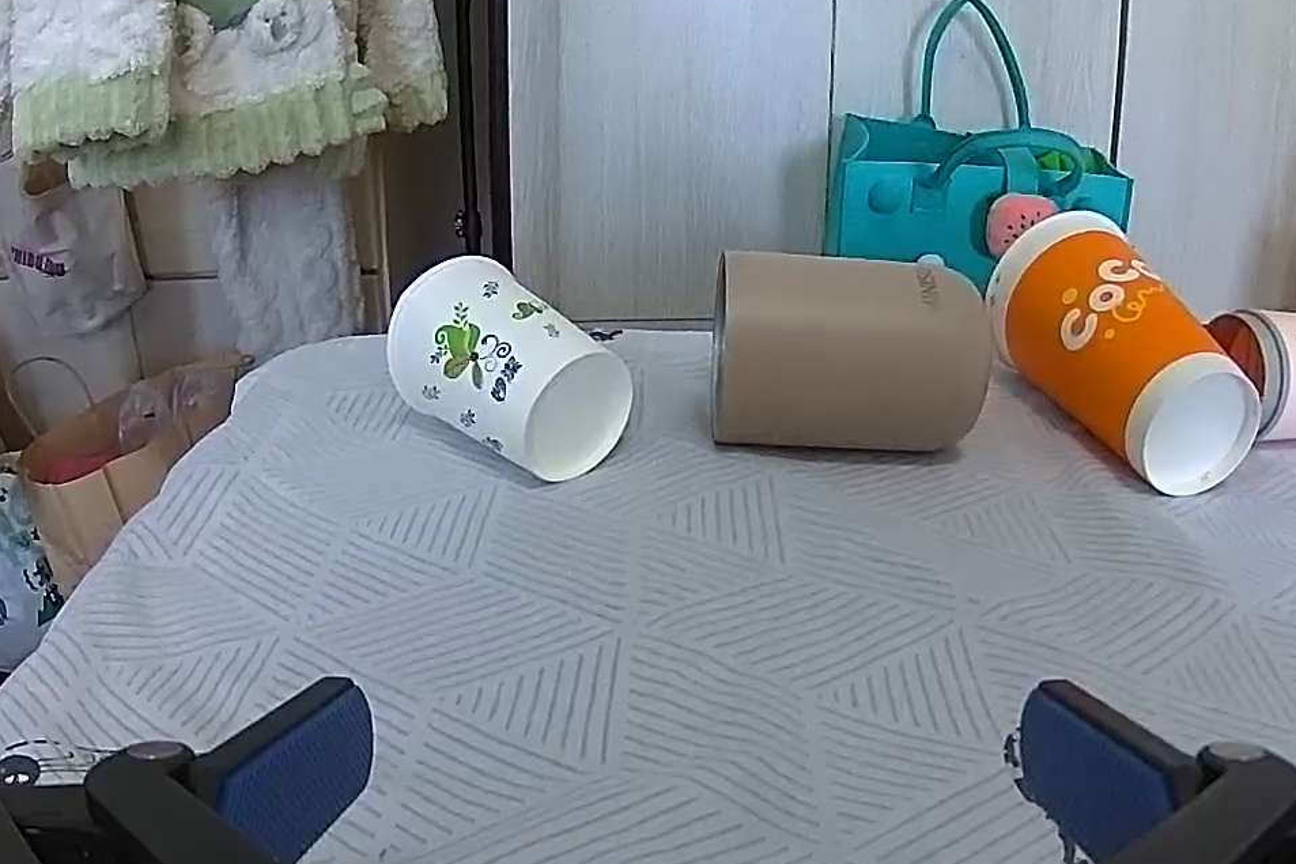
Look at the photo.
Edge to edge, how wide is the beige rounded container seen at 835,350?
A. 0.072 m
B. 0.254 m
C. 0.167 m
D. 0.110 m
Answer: A
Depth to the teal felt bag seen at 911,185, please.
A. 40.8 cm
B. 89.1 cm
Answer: B
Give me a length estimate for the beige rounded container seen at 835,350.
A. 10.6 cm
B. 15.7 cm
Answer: A
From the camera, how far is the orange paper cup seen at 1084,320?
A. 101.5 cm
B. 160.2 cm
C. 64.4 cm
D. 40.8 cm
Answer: D
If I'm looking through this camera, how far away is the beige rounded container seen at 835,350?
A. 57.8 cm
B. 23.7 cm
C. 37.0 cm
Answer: C
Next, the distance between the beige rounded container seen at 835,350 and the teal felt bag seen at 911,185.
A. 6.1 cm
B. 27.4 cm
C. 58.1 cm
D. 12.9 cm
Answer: C
